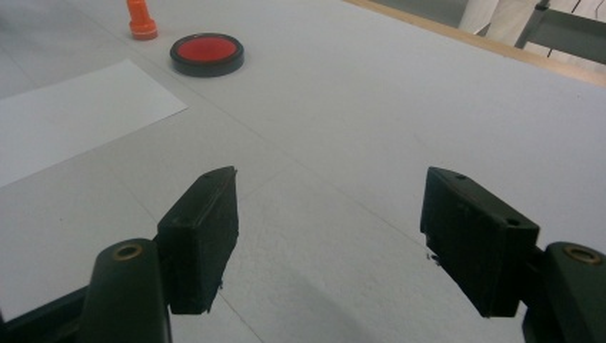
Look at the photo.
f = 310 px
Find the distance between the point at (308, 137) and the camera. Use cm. About 23.1 cm.
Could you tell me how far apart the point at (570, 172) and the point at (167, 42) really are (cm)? About 37.8 cm.
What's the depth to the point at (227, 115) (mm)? About 245 mm.
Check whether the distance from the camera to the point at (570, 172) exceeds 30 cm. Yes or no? No.
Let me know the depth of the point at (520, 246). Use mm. About 66 mm.
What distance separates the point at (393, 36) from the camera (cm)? About 37.1 cm.
